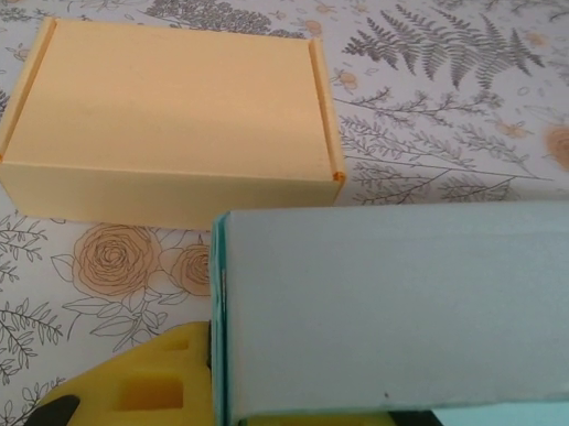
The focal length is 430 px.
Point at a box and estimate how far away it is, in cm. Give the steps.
Pixel: (135, 124)
Edges: (5, 114), (339, 142)
Apparent span = sqrt((339 - 5)^2 + (142 - 114)^2) = 335 px
Physical span: about 15.0 cm
Distance from the camera = focal length * physical span / apparent span = 430 * 15.0 / 335 = 19.3 cm
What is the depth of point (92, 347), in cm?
17.7
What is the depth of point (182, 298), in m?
0.19
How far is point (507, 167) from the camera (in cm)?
25.7
